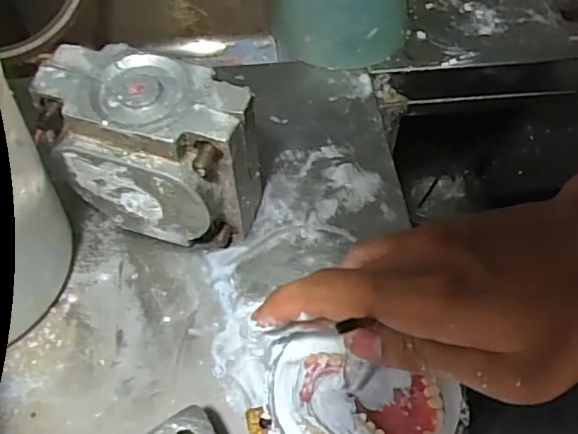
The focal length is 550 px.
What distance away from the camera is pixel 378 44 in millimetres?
479

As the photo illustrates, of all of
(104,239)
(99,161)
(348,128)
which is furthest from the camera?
(348,128)

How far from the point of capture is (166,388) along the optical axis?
0.335 meters

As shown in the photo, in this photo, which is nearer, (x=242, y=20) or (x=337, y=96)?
(x=337, y=96)

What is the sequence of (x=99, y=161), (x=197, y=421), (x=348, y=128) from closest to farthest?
(x=197, y=421) → (x=99, y=161) → (x=348, y=128)

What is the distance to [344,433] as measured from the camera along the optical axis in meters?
0.297

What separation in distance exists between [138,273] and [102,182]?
73 mm

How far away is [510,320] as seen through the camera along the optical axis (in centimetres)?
20.6

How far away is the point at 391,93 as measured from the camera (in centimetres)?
51.3

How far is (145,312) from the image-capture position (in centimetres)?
36.3

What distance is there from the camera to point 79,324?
35.8 cm

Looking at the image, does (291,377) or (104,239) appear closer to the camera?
(291,377)

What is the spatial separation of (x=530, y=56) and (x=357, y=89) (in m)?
0.168

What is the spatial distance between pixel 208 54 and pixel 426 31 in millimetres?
493

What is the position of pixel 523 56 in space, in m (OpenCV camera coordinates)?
(0.214, -0.146, 0.503)

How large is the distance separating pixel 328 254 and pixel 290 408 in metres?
0.121

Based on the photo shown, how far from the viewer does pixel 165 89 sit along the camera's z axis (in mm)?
321

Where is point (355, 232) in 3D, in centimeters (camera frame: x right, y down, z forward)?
(4.7, 1.1, 39.7)

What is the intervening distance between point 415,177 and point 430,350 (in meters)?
0.901

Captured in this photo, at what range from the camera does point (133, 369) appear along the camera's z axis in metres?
0.341

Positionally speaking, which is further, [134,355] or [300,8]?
[300,8]

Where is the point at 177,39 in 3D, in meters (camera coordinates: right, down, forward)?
(-0.182, -0.289, 0.900)

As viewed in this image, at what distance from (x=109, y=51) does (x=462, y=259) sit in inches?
9.39
